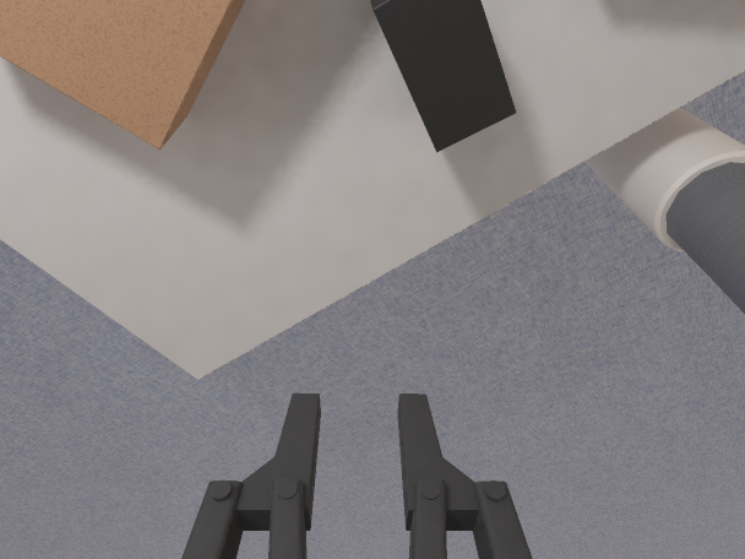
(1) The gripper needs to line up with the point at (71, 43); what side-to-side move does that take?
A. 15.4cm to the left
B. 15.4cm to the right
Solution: A. 15.4cm to the left
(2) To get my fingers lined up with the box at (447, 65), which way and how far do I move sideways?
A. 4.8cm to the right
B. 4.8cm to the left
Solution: A. 4.8cm to the right
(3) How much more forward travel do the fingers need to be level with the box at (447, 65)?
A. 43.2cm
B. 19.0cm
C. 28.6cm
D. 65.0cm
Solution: B. 19.0cm
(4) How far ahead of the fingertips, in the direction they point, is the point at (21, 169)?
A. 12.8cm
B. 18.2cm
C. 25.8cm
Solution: C. 25.8cm
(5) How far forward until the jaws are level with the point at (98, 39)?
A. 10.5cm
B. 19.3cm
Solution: B. 19.3cm
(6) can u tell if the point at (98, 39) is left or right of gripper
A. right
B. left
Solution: B. left
